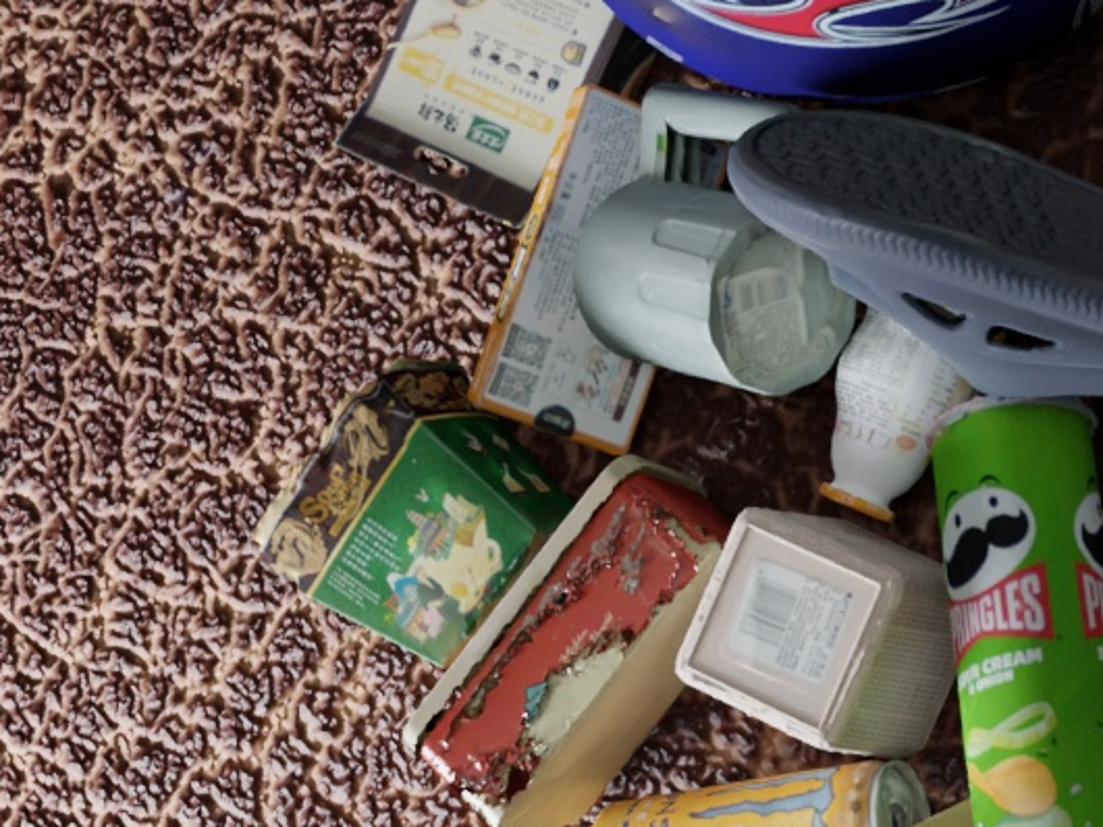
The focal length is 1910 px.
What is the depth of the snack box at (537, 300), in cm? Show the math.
Edge pixels: (640, 108), (530, 426)
True size: about 15.4 cm
Apparent size = sqrt((640 - 530)^2 + (426 - 108)^2) = 336 px
Distance from the camera = focal length * true size / apparent size = 1910 * 15.4 / 336 = 87.5 cm
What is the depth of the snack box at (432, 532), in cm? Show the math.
Edge pixels: (459, 367), (290, 582)
True size: about 12.7 cm
Apparent size = sqrt((459 - 290)^2 + (582 - 367)^2) = 273 px
Distance from the camera = focal length * true size / apparent size = 1910 * 12.7 / 273 = 88.9 cm
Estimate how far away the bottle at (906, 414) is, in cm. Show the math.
Edge pixels: (926, 344), (826, 498)
True size: about 8.0 cm
Apparent size = sqrt((926 - 826)^2 + (498 - 344)^2) = 184 px
Distance from the camera = focal length * true size / apparent size = 1910 * 8.0 / 184 = 83.0 cm
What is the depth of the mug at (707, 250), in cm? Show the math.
Edge pixels: (718, 94), (720, 384)
True size: about 12.5 cm
Apparent size = sqrt((720 - 718)^2 + (384 - 94)^2) = 290 px
Distance from the camera = focal length * true size / apparent size = 1910 * 12.5 / 290 = 82.3 cm
